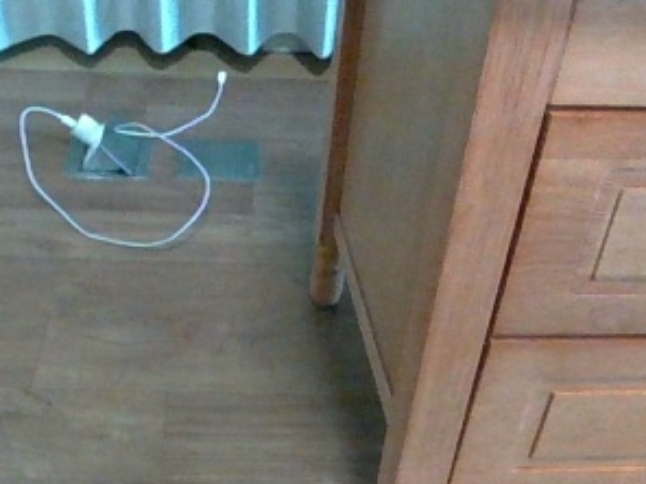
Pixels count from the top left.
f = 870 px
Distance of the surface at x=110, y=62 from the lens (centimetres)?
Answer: About 153.5 centimetres
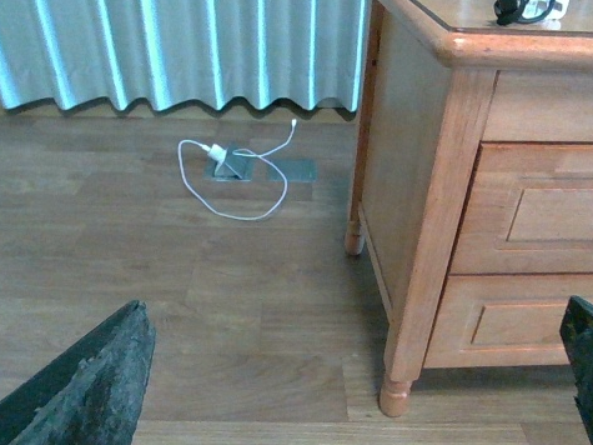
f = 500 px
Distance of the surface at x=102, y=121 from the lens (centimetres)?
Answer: About 149.3 centimetres
